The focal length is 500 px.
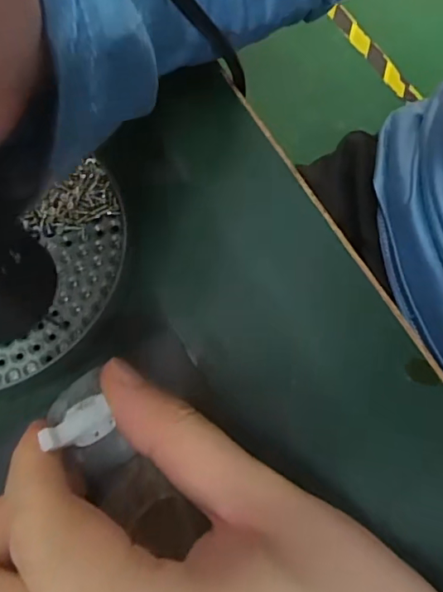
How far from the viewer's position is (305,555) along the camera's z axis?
121 mm

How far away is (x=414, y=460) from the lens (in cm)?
20.2

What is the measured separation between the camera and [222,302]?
0.22 metres

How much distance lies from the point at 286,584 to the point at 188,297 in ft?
0.41

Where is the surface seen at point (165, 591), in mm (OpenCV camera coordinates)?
(-11, 59, 106)

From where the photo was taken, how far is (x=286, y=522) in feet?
0.42

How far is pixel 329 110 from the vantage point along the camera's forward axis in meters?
1.28

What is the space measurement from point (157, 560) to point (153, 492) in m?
0.05

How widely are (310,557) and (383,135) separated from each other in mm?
341

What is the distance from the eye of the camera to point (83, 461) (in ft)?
0.54

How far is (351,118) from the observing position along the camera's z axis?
1277mm

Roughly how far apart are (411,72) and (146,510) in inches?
52.00

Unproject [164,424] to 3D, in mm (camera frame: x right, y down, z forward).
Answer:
(-16, 35, 144)

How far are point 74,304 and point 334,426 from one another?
0.11 m

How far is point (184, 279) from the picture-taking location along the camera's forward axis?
0.725ft

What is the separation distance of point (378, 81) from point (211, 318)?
122.7cm

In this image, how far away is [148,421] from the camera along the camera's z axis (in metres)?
0.14

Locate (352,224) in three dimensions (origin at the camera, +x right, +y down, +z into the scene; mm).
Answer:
(107, -60, 402)
